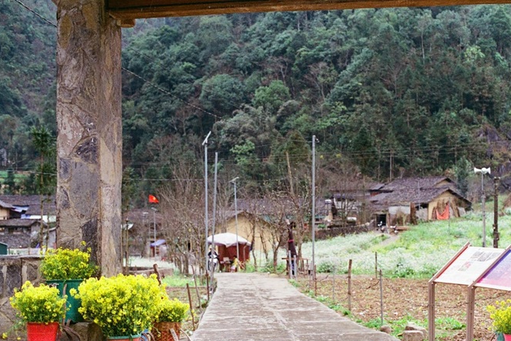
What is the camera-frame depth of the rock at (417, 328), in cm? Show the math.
Edges: (405, 325), (427, 333)
True span parallel to the image plane ≈ 35.6 cm
Span in pixels = √((427 - 405)² + (333 - 325)²) = 23 px
Focal length ≈ 710 px
Depth = focal length × true span / span in pixels = 710 × 35.6 / 23 = 1099.0 cm
